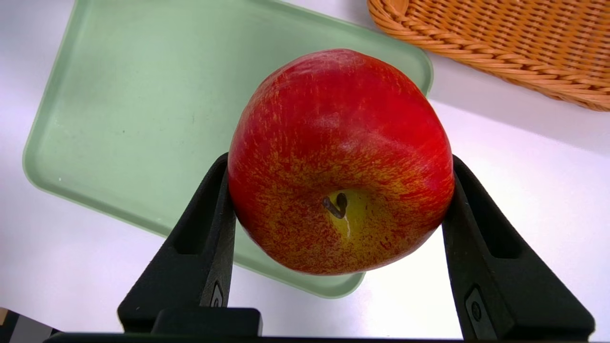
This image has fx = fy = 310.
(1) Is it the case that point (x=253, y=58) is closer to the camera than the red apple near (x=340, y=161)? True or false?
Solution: False
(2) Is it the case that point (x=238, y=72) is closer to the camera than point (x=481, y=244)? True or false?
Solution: False
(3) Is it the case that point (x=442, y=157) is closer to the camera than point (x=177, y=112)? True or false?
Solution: True
